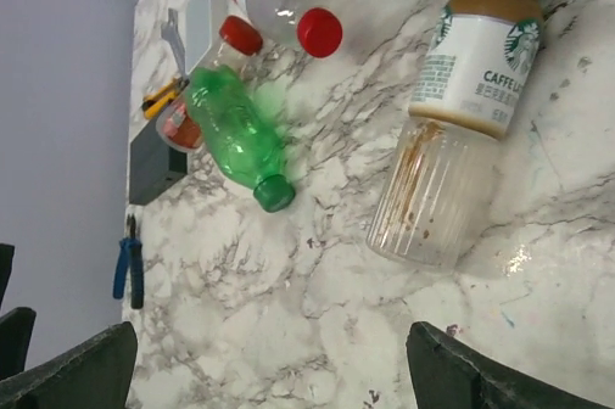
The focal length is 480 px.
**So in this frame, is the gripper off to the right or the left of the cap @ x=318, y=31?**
left

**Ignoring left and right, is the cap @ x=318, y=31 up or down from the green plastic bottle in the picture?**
up

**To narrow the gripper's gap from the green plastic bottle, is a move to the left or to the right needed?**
left

